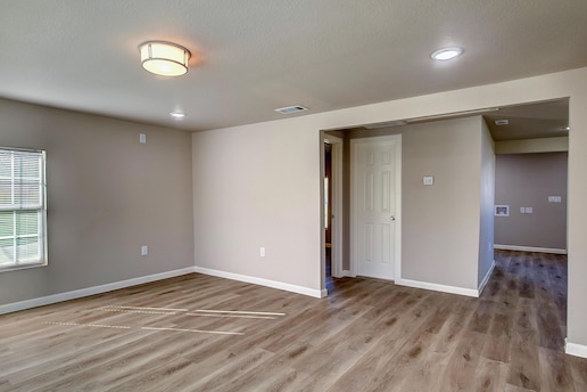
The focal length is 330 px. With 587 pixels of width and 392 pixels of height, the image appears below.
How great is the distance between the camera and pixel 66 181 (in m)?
4.10

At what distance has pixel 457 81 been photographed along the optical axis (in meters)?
3.07

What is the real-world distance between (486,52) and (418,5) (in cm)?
94

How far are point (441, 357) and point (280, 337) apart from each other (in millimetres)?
1387

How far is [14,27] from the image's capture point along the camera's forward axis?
6.50ft

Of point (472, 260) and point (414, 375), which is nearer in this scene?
point (414, 375)

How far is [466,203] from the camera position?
4.46 meters

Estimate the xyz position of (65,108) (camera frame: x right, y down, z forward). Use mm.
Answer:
(-2795, -1065, 4008)

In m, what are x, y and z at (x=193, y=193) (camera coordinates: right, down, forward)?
(-1.73, -0.05, 5.73)

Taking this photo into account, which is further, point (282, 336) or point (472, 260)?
point (472, 260)

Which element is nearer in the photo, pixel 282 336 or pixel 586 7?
pixel 586 7

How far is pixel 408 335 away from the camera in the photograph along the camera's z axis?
321 centimetres

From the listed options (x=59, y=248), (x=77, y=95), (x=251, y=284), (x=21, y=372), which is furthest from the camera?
(x=251, y=284)

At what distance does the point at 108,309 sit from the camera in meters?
3.84

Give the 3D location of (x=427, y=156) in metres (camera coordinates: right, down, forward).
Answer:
(1.87, -0.55, 4.76)

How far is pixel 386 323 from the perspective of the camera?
11.5ft

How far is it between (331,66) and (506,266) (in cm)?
559

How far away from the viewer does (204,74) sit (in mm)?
2825

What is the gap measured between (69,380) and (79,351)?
0.47 meters

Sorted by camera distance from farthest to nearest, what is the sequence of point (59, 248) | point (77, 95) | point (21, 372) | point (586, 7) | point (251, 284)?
1. point (251, 284)
2. point (59, 248)
3. point (77, 95)
4. point (21, 372)
5. point (586, 7)

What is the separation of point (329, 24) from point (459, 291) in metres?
3.90

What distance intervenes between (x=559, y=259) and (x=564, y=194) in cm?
152

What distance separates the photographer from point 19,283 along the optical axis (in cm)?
372
